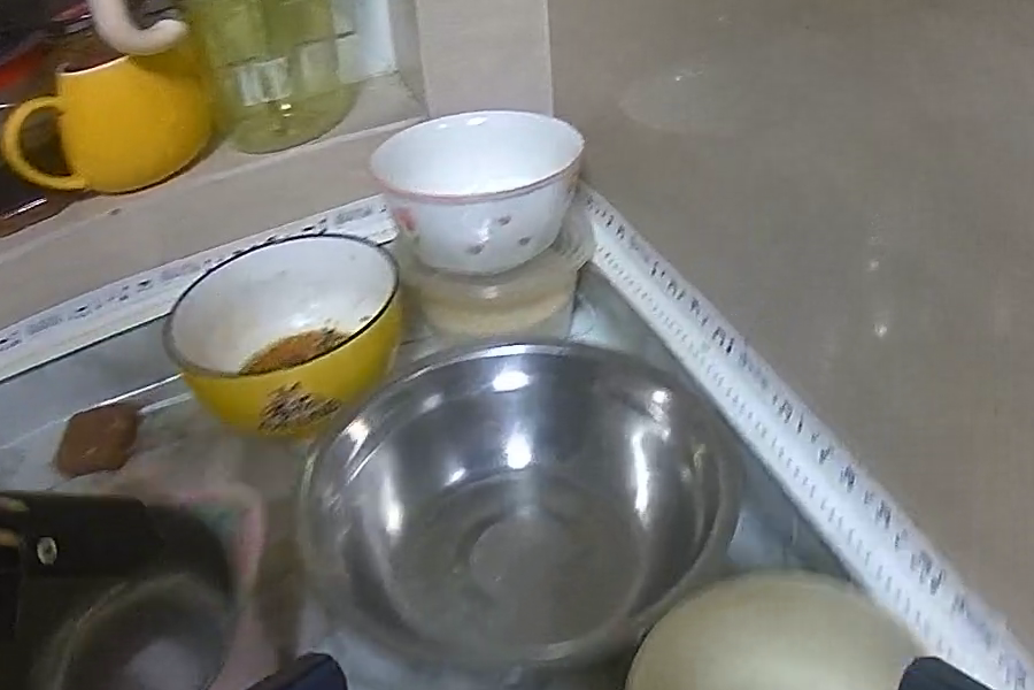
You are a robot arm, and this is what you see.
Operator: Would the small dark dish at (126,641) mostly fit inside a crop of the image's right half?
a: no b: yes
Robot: a: no
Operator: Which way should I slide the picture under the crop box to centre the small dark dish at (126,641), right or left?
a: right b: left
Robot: a: right
